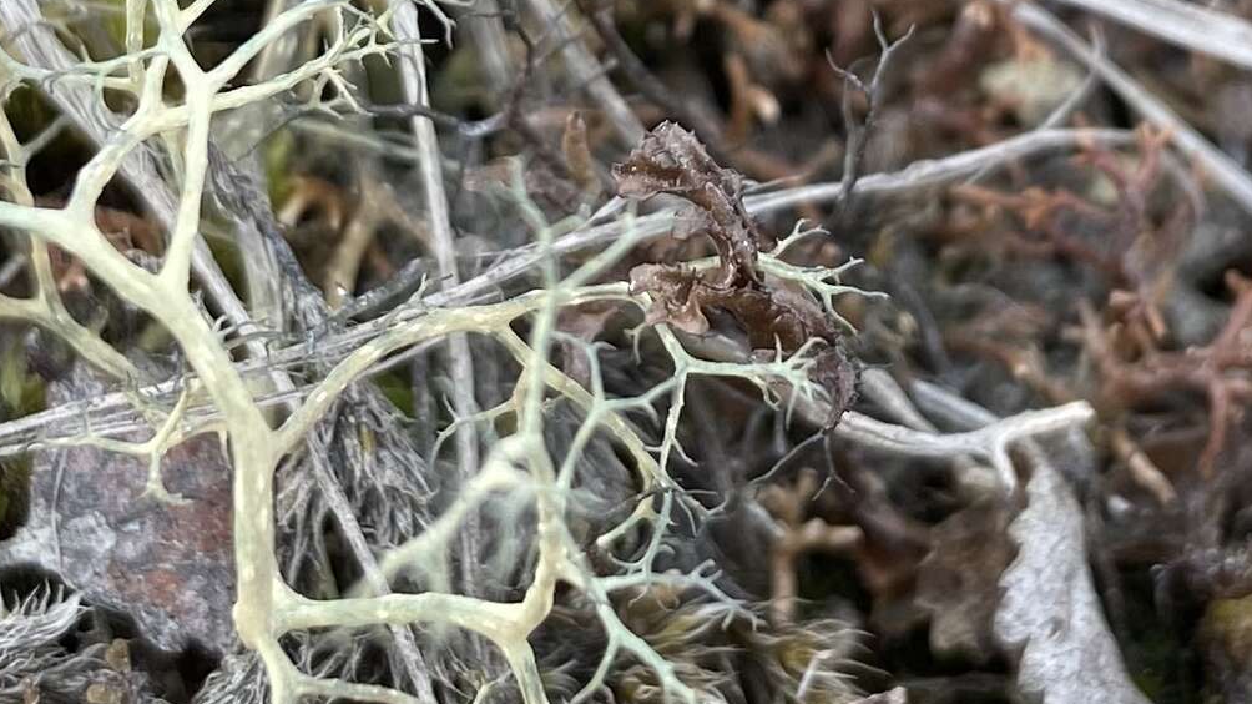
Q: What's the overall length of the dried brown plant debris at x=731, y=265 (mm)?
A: 12 mm
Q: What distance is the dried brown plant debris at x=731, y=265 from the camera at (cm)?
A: 10.2 cm
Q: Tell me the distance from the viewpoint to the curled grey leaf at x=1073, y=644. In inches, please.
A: 4.2 in
